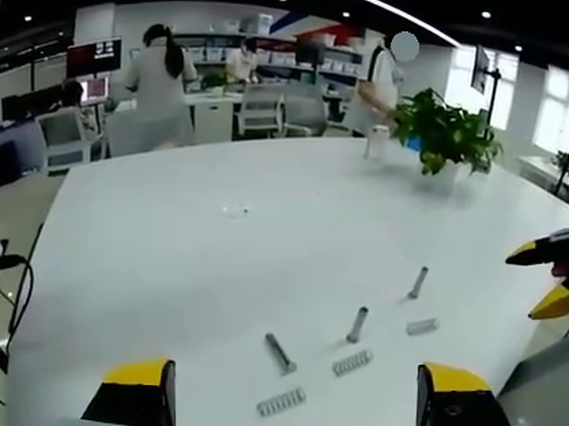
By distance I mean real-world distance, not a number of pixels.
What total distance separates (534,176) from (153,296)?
3.769 meters

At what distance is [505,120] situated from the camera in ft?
13.377

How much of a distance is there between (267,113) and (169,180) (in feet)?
8.164

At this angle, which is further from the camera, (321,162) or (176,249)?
(321,162)

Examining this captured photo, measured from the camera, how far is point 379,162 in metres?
1.118

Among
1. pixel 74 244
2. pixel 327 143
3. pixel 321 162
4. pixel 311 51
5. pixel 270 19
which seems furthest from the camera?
pixel 270 19

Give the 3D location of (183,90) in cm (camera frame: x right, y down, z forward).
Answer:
(-92.7, -112.2, 234.6)

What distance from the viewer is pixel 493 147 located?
0.730m

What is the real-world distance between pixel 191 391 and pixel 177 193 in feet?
1.754

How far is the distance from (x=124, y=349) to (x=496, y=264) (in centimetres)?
73.3

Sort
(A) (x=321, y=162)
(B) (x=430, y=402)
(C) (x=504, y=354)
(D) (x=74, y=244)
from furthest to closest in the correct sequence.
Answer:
(A) (x=321, y=162) > (D) (x=74, y=244) > (C) (x=504, y=354) > (B) (x=430, y=402)

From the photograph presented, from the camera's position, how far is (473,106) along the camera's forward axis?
4505 mm

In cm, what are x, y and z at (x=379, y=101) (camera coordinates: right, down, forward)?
(56.6, -69.2, 160.4)

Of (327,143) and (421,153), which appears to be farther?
(327,143)

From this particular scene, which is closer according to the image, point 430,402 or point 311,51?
point 430,402

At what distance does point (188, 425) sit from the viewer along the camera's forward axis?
0.745 ft

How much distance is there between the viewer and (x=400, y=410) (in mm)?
252

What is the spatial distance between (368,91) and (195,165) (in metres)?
1.225

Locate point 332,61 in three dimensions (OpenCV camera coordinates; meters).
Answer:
(0.999, -3.315, 5.613)

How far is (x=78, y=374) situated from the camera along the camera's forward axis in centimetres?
24.7

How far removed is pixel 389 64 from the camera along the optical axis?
1532 mm

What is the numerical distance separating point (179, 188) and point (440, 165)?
0.787m

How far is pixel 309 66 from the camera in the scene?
4.994 m
